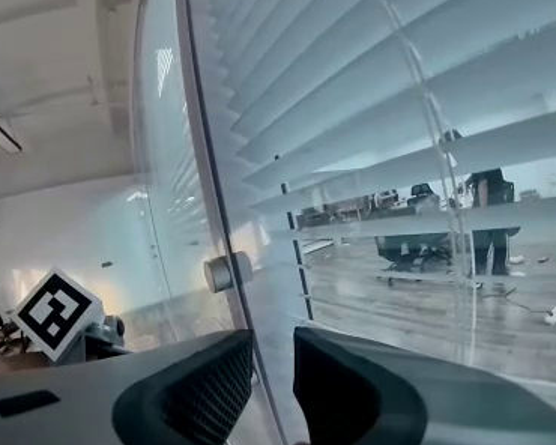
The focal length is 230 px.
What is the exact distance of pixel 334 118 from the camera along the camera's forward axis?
0.425ft

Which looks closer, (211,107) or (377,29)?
(377,29)

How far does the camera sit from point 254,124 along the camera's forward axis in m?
0.19

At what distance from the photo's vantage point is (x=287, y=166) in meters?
0.17

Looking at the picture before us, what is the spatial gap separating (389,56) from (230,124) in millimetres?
155

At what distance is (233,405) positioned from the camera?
85mm

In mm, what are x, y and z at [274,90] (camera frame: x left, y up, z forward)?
(3, 106, 166)

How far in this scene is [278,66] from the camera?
157 mm

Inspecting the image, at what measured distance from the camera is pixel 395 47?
0.287ft

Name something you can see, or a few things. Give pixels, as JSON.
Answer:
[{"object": "slats", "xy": [517, 62]}]

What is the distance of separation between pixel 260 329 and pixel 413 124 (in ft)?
0.68

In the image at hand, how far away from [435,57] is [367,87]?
1.50 inches

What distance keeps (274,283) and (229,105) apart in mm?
179

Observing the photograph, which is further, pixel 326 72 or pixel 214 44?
pixel 214 44

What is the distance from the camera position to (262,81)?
0.17m

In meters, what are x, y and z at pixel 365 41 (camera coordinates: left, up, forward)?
(-0.048, 0.097, 0.098)

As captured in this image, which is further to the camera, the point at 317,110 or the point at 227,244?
the point at 227,244

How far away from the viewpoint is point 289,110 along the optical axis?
0.519ft
